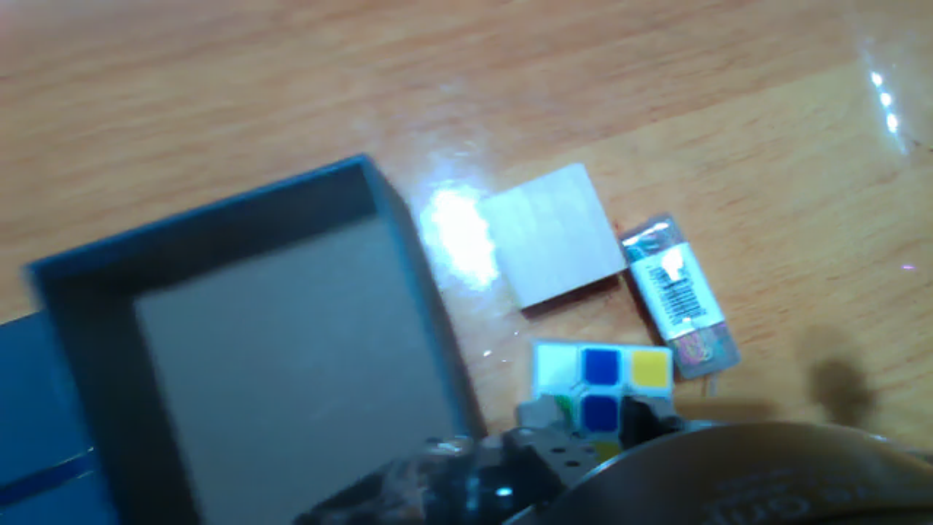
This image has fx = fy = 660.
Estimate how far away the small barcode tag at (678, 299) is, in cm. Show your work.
Actual size ~ 3.3 cm
Edge pixels: (650, 314), (709, 285)
Size in pixels = sqrt((709 - 650)**2 + (314 - 285)**2) = 66 px
Depth = focal length * actual size / size in pixels = 660 * 3.3 / 66 = 33.0 cm
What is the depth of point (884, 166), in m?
0.389
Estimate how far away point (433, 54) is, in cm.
39.9
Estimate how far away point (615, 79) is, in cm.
39.5
